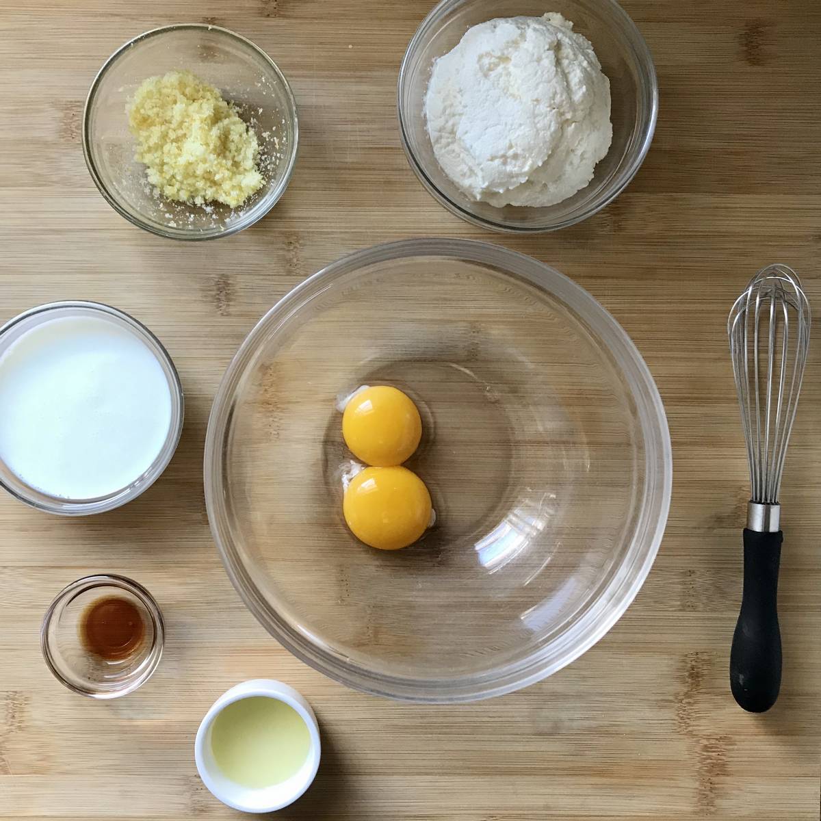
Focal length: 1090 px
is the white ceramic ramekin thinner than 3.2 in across yep
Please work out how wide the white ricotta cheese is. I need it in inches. 3.5
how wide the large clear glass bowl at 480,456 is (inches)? 9.1
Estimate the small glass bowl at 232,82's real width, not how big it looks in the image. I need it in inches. 4.2
